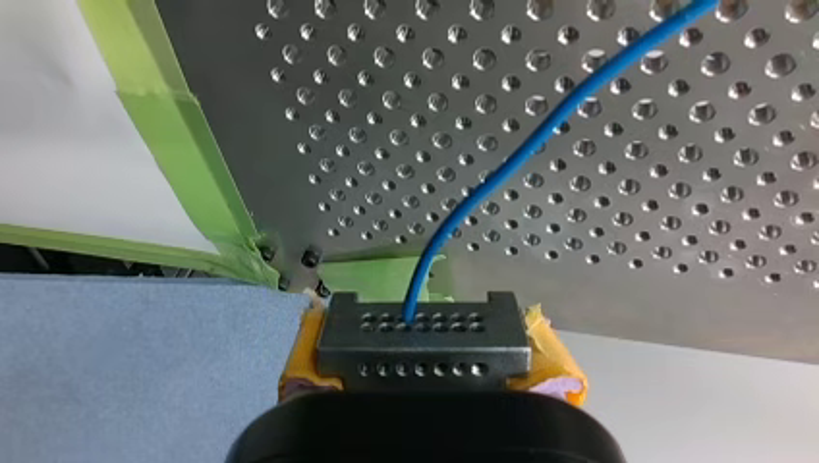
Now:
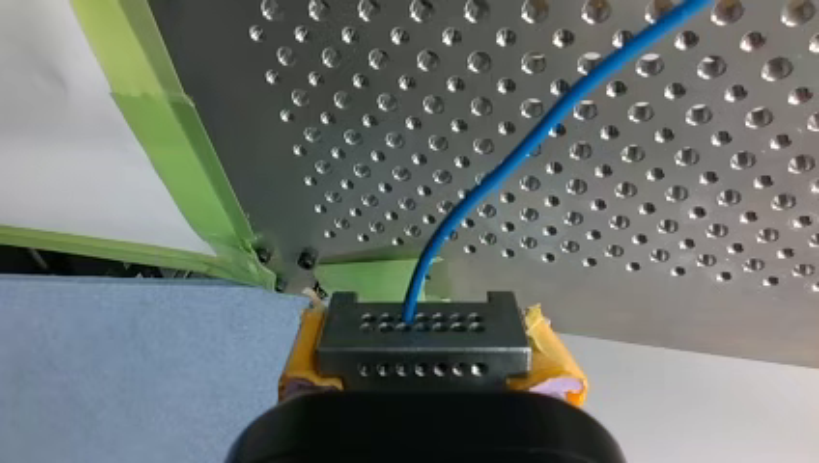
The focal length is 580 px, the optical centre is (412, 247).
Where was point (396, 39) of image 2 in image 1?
[402, 37]
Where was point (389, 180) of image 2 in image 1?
[393, 178]
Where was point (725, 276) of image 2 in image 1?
[727, 273]
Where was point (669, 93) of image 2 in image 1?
[672, 90]
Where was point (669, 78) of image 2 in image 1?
[673, 75]
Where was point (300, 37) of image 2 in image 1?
[305, 35]
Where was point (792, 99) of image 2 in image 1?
[796, 95]
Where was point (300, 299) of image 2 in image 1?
[303, 298]
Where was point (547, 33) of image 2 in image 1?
[552, 30]
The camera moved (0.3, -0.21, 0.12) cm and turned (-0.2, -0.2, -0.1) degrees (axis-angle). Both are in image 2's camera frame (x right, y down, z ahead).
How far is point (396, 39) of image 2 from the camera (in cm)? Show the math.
Same point in image 1: (402, 37)
Lens distortion: small
Corrected for the turn = (402, 37) rotated by (0.2, 0.2, 0.1) degrees = (404, 35)
Parallax in x = 404 − 396 = 8 px, too small to triangulate
Depth by eye ≈ 22.7 cm
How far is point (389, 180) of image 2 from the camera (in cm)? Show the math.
Same point in image 1: (393, 178)
Lens distortion: small
Corrected for the turn = (393, 178) rotated by (0.2, 0.2, 0.1) degrees = (395, 176)
Parallax in x = 395 − 389 = 6 px, too small to triangulate
Depth by eye ≈ 28.6 cm
